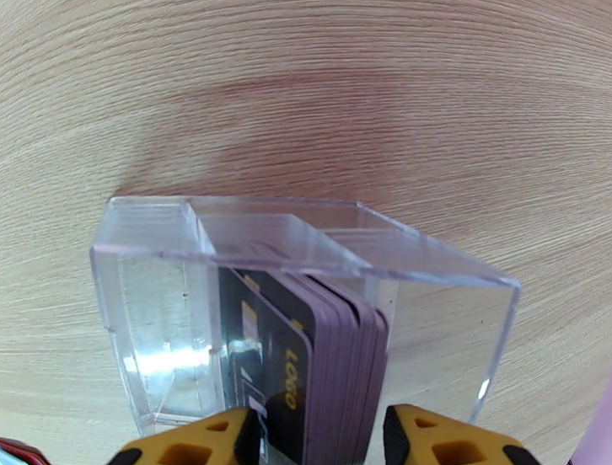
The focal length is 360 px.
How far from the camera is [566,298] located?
0.147 meters

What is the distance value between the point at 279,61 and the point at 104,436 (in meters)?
0.204

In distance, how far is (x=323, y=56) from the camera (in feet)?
0.355

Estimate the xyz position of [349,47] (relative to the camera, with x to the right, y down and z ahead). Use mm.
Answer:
(14, -63, 108)

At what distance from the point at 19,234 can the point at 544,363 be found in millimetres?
277

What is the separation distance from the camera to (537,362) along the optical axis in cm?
15.7

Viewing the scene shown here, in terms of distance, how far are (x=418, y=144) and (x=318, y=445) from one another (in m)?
0.101

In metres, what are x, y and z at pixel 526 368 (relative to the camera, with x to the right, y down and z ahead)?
(0.122, 0.075, 0.157)

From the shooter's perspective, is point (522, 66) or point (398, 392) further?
point (398, 392)

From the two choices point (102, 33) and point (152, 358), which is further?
point (152, 358)

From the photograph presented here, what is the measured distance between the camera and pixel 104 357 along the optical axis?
0.436ft

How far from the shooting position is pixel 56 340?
12.9cm

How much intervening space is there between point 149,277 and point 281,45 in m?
0.096

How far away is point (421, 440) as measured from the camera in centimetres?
6.6

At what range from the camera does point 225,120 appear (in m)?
0.112

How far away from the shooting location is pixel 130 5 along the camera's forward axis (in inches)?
3.75
